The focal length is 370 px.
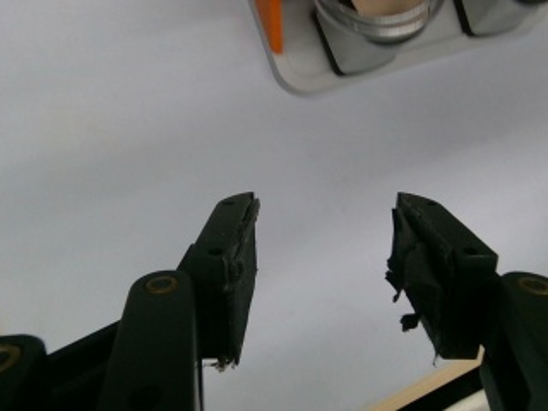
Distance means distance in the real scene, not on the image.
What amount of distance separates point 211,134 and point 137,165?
52 mm

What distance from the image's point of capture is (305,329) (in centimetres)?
26.5

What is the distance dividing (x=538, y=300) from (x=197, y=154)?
0.22 metres

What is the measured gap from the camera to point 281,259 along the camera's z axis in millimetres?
263

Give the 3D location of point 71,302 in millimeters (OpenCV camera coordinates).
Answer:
(-128, 61, 241)

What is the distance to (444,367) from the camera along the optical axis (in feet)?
0.93

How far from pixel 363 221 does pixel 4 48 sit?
25.9 cm

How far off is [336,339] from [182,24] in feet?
0.80

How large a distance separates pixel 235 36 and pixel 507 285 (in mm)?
242

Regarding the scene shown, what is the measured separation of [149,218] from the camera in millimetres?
248

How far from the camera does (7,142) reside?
0.24 m

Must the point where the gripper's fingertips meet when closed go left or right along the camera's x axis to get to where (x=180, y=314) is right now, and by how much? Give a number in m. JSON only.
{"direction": "left", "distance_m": 0.032}

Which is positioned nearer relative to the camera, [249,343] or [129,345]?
[129,345]

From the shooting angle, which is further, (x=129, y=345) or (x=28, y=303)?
(x=28, y=303)

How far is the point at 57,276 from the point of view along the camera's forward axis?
0.24 m

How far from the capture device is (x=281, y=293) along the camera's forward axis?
26.2 centimetres

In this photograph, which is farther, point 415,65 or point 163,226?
point 415,65

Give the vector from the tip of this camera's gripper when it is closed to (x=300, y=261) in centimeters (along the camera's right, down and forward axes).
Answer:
(0.3, 3.2, 15.2)

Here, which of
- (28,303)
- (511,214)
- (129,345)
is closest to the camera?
(129,345)

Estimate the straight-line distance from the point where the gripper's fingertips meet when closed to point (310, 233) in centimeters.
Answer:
15.5

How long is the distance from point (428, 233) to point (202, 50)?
0.722 feet

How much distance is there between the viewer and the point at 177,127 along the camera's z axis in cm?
25.1

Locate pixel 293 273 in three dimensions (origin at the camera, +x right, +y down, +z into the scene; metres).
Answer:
(0.014, 0.048, 0.264)

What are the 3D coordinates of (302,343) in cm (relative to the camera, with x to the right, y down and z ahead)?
(2.0, 9.9, 26.5)

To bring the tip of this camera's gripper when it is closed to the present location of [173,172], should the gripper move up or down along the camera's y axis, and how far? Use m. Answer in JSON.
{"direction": "up", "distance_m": 0.030}

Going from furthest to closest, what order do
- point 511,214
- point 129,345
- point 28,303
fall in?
point 511,214
point 28,303
point 129,345

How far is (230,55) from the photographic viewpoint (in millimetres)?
257
